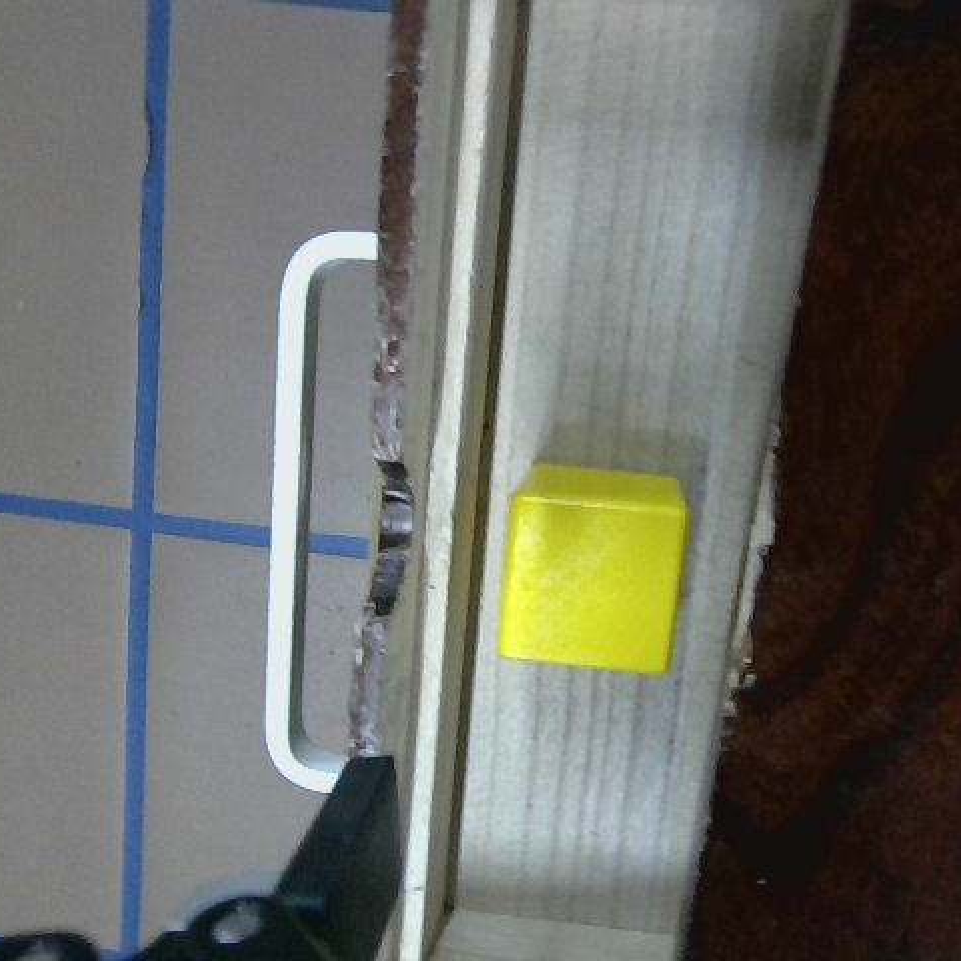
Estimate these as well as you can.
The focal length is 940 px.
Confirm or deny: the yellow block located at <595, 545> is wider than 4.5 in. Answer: nope
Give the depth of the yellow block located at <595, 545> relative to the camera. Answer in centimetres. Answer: 25.3 cm
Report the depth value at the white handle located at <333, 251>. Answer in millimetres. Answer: 254 mm
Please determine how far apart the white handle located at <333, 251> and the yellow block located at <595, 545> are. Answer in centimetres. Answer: 10.7 cm
